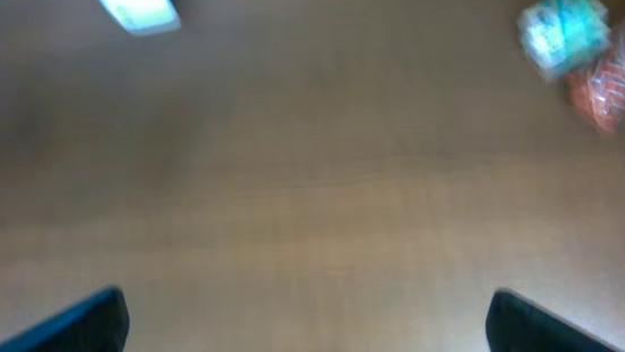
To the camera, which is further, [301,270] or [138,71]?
[138,71]

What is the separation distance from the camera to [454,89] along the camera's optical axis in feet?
1.51

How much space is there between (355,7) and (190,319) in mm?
460

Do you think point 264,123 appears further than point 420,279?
Yes

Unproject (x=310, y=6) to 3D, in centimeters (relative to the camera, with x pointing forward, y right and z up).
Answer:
(52.0, -0.3, 24.1)

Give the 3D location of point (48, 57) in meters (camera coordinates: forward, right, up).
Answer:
(0.573, -0.421, 0.189)

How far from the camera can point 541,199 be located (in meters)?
0.41

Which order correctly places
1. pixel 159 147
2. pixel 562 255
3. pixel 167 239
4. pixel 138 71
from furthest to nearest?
1. pixel 138 71
2. pixel 159 147
3. pixel 167 239
4. pixel 562 255

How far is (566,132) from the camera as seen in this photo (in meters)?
0.43

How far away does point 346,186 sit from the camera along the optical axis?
0.45 m

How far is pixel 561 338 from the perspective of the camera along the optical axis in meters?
0.07

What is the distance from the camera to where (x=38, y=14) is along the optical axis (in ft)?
1.96

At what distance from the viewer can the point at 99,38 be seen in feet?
1.85

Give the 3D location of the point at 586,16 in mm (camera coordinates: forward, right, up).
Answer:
(449, 333, 194)

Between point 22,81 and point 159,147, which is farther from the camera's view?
point 22,81

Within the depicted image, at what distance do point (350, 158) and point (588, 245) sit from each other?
0.895 ft

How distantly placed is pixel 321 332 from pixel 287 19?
412 mm

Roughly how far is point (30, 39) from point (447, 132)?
664mm

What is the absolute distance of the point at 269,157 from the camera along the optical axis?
47.5 centimetres

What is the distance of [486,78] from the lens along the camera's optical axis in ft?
1.50

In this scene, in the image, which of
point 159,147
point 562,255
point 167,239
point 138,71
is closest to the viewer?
point 562,255

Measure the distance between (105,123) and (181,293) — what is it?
0.890 ft

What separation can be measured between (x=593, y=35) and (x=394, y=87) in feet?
0.79
